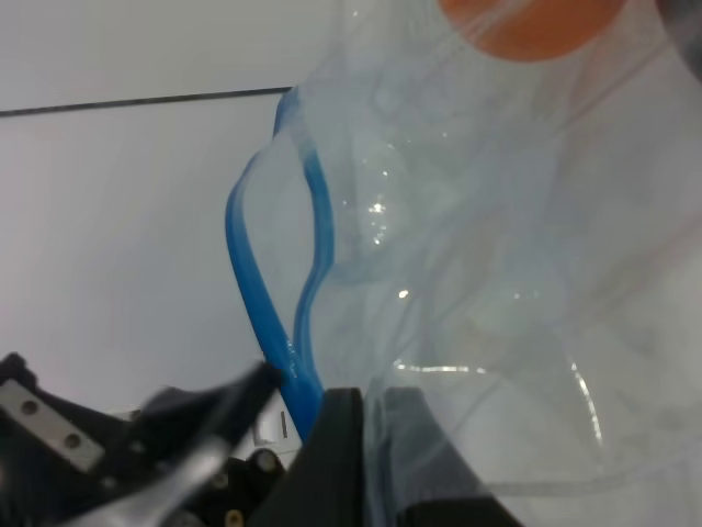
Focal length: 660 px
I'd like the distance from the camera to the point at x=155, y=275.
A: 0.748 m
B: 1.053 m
A
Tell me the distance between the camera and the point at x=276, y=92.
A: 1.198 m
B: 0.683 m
B
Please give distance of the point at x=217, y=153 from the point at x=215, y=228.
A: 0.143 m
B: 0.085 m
B
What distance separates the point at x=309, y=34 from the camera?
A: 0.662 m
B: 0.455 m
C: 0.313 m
A
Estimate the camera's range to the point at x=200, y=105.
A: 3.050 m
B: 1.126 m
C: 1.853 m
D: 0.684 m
D
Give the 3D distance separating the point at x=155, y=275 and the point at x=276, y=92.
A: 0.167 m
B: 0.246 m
B
